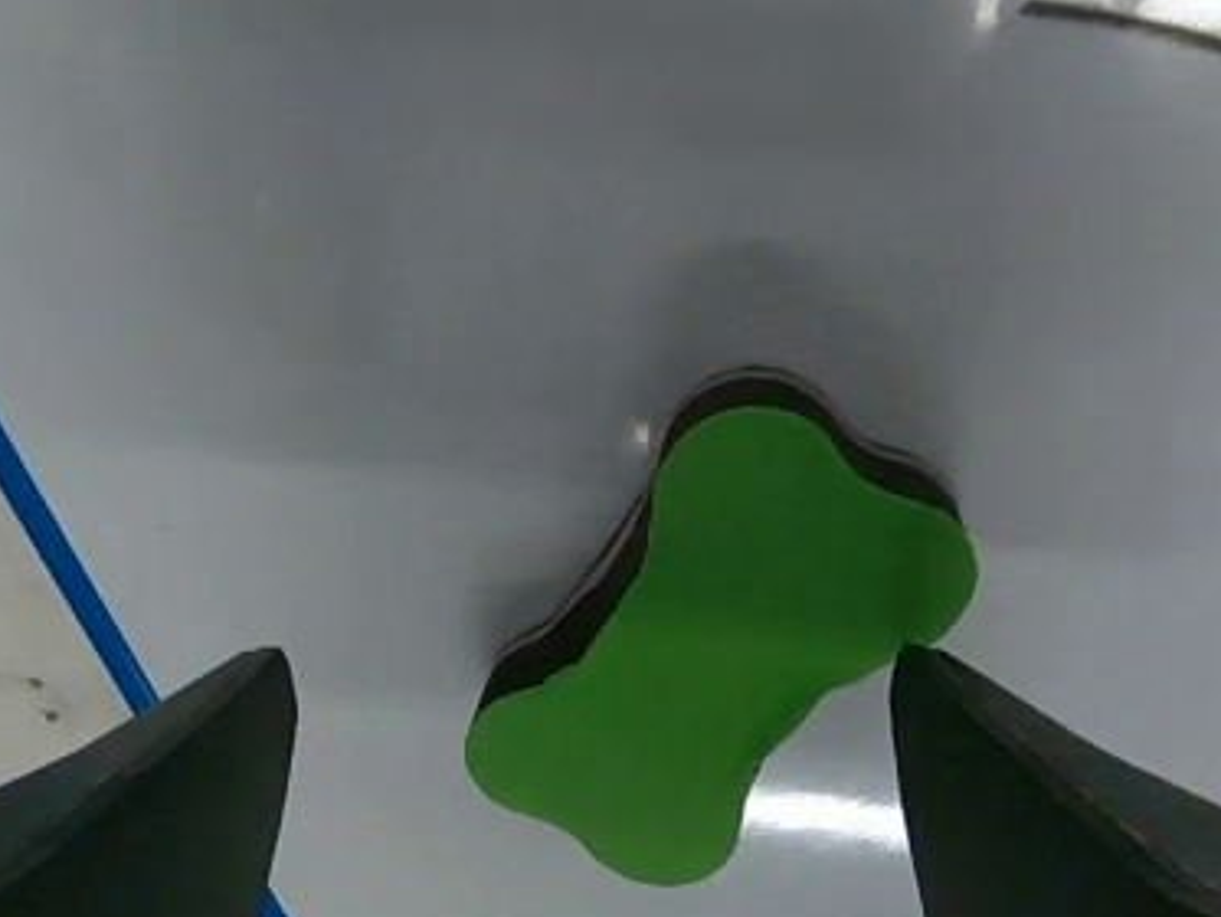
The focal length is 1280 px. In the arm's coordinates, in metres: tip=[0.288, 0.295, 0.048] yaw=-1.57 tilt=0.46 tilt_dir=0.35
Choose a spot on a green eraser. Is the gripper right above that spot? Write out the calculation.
Green eraser: pixel (721, 636)
Going straight down, the gripper lands at: (611, 620)
Offset right in the picture: about 0.014 m
Offset up in the picture: about -0.001 m
Picture right, in the arm's axes = (cos(yaw), sin(yaw)) = (cos(-1.57), sin(-1.57)) = (0.001, -1.000)
Picture up, in the arm's axes = (-sin(yaw), cos(yaw)) = (1.000, 0.001)
Move = offset right * picture right + offset up * picture up = 0.014 * (0.001, -1.000) + (-0.001) * (1.000, 0.001) = (-0.001, -0.014) m
New position = tip + move = (0.288, 0.295) + (-0.001, -0.014) = (0.287, 0.281) m
Distance to move = sqrt((-0.001)^2 + (-0.014)^2) = 0.014 m
Lined up (within 0.02 m)? 0.014 < 0.02, so yes
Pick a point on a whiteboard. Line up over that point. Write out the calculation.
Whiteboard: pixel (368, 129)
Going straight down, the gripper lands at: (611, 620)
Offset right in the picture: about -0.033 m
Offset up in the picture: about 0.058 m
Picture right, in the arm's axes = (cos(yaw), sin(yaw)) = (cos(-1.57), sin(-1.57)) = (0.001, -1.000)
Picture up, in the arm's axes = (-sin(yaw), cos(yaw)) = (1.000, 0.001)
Move = offset right * picture right + offset up * picture up = -0.033 * (0.001, -1.000) + 0.058 * (1.000, 0.001) = (0.058, 0.033) m
New position = tip + move = (0.288, 0.295) + (0.058, 0.033) = (0.346, 0.328) m
Distance to move = sqrt(0.058^2 + 0.033^2) = 0.067 m
Already lined up (within 0.02 m)? 0.067 >= 0.02, so no
